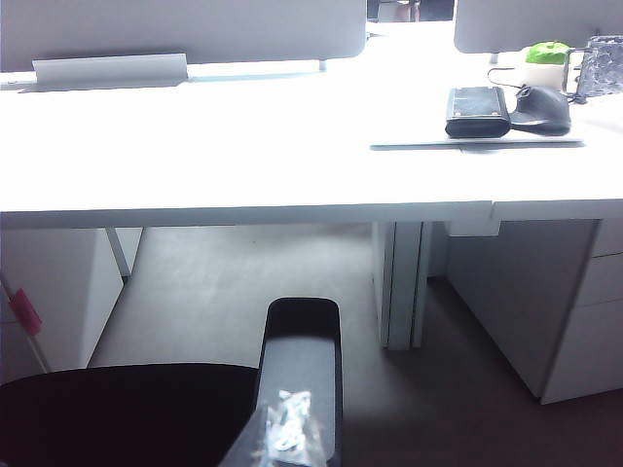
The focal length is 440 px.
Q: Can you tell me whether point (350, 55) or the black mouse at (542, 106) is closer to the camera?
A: The black mouse at (542, 106)
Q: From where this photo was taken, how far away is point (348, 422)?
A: 125.6 centimetres
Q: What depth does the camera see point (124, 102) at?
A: 94.7 centimetres
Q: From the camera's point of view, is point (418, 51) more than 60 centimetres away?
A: Yes
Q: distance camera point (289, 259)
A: 192.8 centimetres
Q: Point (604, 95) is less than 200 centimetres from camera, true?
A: Yes
